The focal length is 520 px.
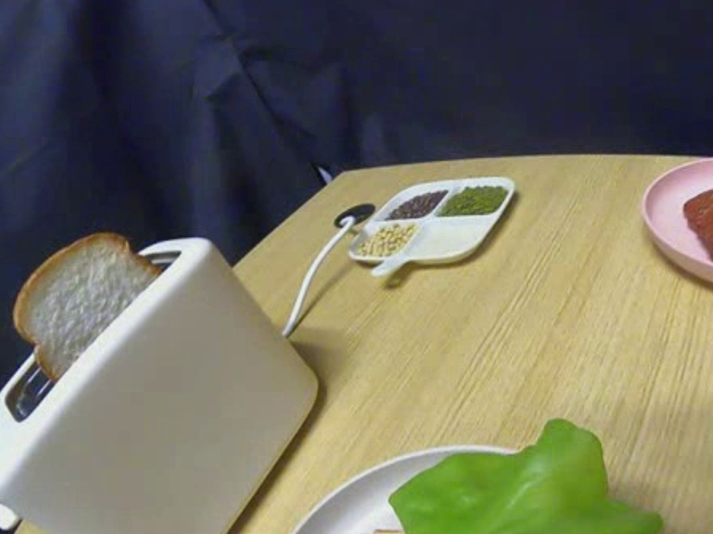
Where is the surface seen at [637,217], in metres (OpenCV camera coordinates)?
(0.248, -0.062, 0.427)

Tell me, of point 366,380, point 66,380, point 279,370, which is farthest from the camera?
point 366,380

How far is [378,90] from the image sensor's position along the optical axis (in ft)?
2.970

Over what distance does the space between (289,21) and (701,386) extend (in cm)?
95.9

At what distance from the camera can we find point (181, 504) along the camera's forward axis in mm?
279

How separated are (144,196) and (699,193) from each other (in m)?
0.924

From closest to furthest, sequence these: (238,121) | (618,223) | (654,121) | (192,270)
(192,270)
(618,223)
(654,121)
(238,121)

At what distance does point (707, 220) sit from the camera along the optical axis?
35.2cm

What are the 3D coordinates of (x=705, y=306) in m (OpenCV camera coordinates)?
(0.239, 0.022, 0.304)

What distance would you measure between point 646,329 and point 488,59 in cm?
55.7

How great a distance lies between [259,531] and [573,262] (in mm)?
341

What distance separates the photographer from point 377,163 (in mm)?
1052

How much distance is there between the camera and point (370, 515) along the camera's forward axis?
259mm

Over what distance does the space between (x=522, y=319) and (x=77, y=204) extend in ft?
2.756

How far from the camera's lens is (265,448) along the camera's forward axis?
0.331 metres

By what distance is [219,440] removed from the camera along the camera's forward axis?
30.5 cm

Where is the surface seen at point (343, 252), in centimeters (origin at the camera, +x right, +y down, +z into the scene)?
(-1.5, -1.9, 60.1)

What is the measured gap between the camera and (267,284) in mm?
617

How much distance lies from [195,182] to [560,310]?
842 mm

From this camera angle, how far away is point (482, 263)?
0.464 m

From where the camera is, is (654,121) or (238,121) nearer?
(654,121)

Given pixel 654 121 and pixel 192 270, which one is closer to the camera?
pixel 192 270

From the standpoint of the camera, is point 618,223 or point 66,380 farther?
point 618,223
